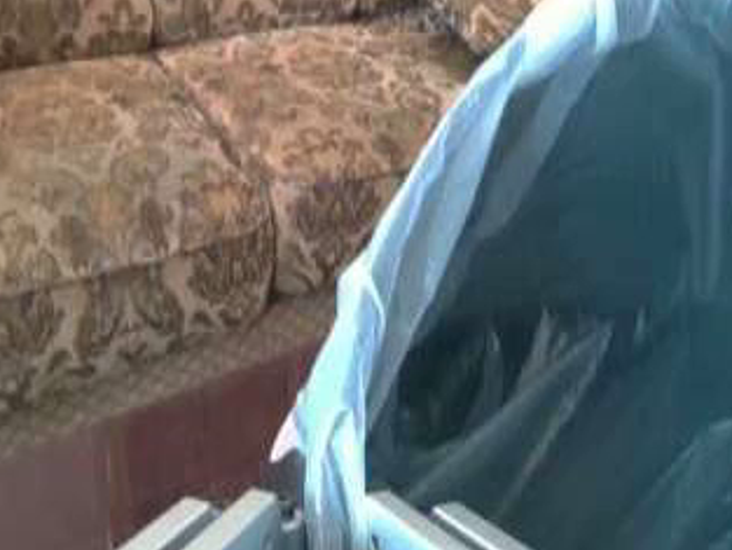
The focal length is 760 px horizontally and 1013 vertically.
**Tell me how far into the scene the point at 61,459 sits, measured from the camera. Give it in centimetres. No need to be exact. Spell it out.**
sixty-eight centimetres

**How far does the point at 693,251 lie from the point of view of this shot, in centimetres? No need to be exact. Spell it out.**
thirty centimetres

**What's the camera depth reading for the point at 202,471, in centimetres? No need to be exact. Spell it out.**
seventy centimetres

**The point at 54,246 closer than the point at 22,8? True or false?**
true

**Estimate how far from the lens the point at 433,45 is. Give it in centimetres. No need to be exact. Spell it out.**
one hundred seventy-seven centimetres

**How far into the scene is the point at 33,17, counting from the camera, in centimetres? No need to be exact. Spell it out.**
one hundred forty-four centimetres

